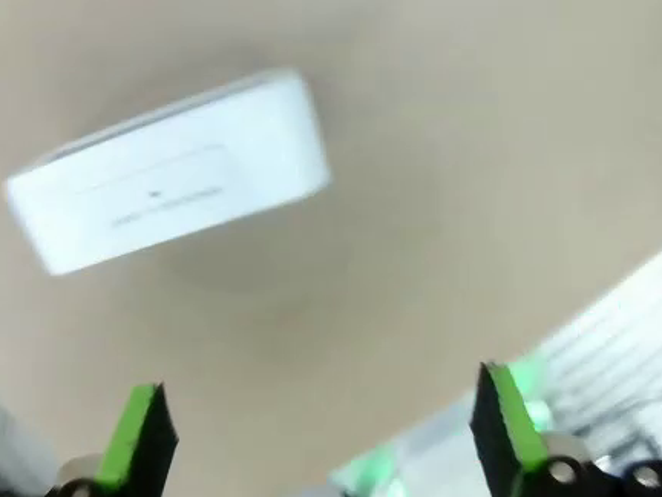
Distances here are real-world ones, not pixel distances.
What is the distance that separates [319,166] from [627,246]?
0.712 feet

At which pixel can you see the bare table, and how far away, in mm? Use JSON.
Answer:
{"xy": [477, 75], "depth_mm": 278}

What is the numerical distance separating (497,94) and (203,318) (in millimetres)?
208

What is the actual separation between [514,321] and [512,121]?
0.123 metres

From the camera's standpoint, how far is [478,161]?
29.4cm

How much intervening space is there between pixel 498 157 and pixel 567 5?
0.095 metres

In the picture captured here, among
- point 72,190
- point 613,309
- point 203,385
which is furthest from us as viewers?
point 613,309

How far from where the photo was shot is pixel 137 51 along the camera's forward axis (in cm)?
26.0

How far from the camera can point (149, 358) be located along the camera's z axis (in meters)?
0.322

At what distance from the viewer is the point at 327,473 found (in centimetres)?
36.5

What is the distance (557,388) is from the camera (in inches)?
20.61

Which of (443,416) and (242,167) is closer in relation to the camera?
(242,167)

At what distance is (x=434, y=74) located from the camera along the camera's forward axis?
276 millimetres

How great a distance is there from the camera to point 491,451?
0.397 feet

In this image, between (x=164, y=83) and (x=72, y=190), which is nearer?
(x=72, y=190)

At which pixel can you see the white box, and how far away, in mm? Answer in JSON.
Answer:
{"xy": [169, 192], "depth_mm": 212}

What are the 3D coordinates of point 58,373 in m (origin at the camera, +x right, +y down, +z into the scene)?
(-0.175, 0.082, 0.322)

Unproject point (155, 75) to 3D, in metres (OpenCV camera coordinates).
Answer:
(-0.089, -0.089, 0.265)

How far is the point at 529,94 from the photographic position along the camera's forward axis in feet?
0.928
